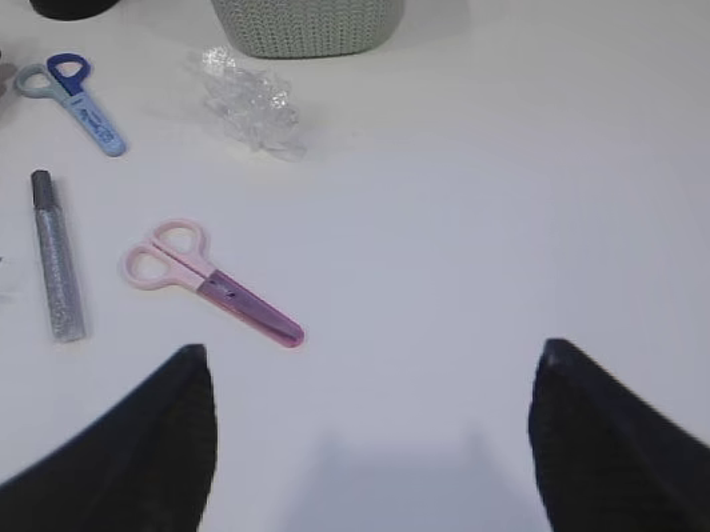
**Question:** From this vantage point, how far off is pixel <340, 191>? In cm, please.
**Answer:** roughly 43.0 cm

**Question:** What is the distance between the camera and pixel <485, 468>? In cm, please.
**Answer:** roughly 32.9 cm

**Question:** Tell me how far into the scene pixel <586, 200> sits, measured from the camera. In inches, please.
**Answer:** roughly 16.5 in

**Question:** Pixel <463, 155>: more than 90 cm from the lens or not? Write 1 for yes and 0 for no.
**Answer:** 0

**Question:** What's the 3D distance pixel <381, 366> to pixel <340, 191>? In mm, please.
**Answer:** roughly 127 mm

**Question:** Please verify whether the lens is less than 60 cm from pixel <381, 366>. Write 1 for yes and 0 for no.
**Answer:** 1

